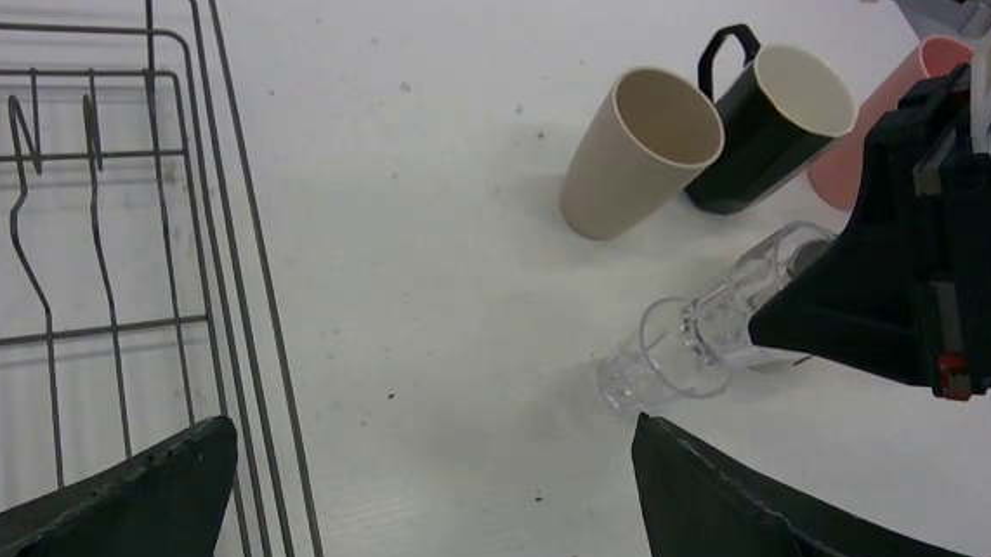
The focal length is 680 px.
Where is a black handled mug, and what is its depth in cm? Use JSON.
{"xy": [788, 103], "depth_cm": 47.9}
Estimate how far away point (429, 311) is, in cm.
42.4
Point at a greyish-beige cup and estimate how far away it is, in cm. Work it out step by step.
Location: (669, 118)
Endpoints: (567, 219), (697, 89)
Size in pixels = sqrt((697 - 567)^2 + (219 - 89)^2) = 184 px
Real size: about 11.7 cm
Distance = focal length * real size / size in pixels = 680 * 11.7 / 184 = 43.2 cm
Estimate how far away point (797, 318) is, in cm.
28.6
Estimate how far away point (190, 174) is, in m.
0.411
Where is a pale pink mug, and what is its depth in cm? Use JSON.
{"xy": [839, 170], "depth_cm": 56.7}
